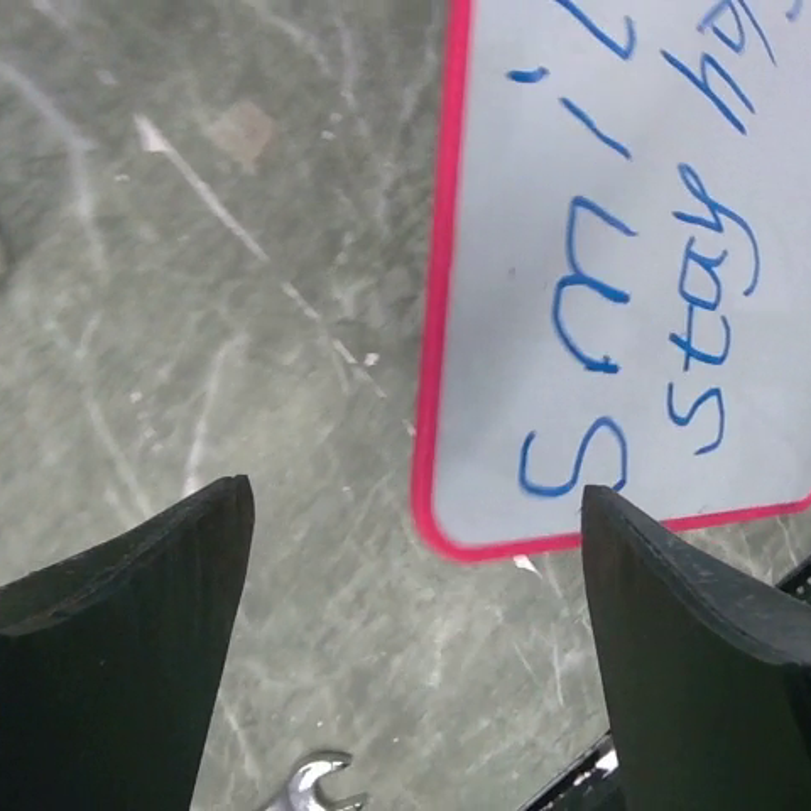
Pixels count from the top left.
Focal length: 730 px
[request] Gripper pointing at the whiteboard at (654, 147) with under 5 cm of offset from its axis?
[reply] No
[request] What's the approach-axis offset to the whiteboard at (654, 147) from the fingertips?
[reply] 17 cm
